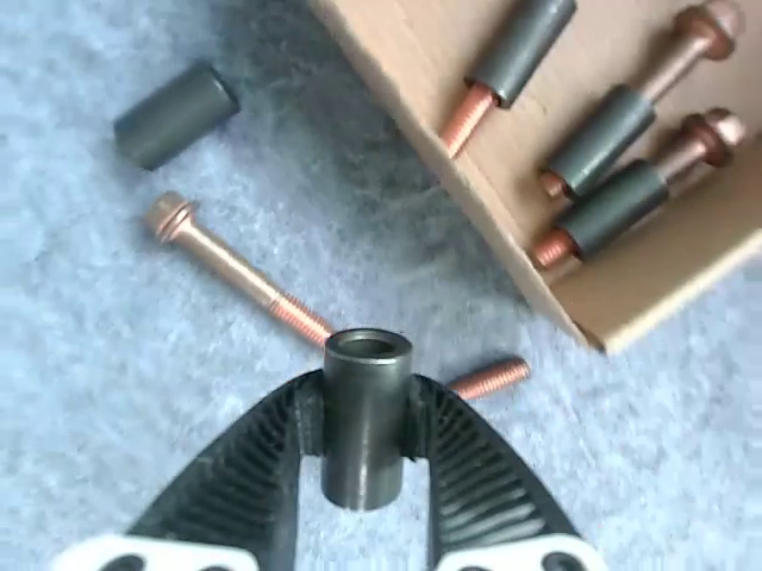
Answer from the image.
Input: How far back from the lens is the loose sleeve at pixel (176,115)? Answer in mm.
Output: 159 mm.
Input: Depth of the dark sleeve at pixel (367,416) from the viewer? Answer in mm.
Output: 110 mm.
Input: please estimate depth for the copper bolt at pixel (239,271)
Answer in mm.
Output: 176 mm.
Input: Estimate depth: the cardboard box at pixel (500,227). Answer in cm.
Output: 14 cm.
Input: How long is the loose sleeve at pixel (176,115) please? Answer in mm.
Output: 38 mm.
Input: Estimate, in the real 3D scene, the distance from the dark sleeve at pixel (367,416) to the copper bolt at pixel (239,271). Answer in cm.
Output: 9 cm.
